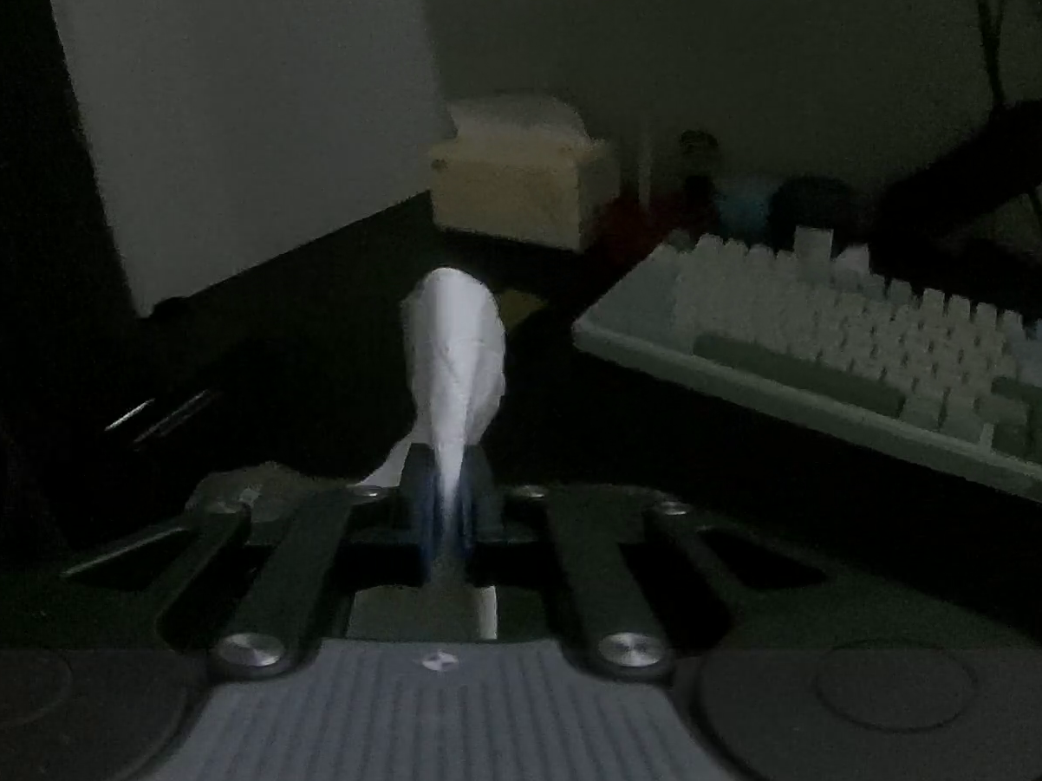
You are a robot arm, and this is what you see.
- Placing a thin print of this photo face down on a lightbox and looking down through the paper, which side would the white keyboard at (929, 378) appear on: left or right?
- left
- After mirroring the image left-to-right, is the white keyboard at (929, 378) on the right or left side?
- left
